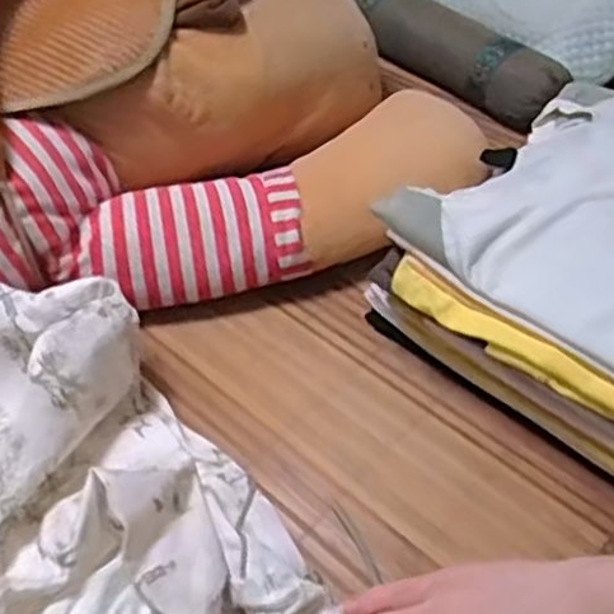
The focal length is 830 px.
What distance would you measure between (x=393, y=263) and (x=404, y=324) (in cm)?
5.4

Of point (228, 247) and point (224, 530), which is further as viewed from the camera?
point (228, 247)

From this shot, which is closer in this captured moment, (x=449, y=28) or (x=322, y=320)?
(x=322, y=320)

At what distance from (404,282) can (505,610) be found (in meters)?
0.235

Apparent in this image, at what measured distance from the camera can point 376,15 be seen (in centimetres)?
98.7

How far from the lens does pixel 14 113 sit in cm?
66.9

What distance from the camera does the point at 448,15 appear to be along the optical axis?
2.990 ft

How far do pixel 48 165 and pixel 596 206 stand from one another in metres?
0.426

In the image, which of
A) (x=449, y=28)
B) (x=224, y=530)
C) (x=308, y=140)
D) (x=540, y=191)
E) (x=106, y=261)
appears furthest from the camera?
(x=449, y=28)

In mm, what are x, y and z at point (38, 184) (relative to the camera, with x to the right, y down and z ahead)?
(-210, -97, 657)

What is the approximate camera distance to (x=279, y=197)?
0.689m

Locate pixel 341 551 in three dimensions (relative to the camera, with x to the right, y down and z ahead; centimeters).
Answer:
(2.3, 15.3, 55.0)

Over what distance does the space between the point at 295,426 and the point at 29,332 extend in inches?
7.95

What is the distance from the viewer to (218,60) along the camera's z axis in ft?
2.336

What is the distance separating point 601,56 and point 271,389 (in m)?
0.548

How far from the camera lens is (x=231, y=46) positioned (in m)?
0.723

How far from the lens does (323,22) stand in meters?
0.794

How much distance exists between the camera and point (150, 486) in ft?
1.668

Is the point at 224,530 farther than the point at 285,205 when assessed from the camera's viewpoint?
No

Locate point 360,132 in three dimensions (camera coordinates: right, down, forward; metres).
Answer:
(0.051, -0.165, 0.771)

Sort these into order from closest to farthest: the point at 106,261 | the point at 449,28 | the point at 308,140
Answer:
the point at 106,261 < the point at 308,140 < the point at 449,28

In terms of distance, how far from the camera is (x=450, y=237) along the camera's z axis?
0.582m

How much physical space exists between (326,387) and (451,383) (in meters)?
0.095
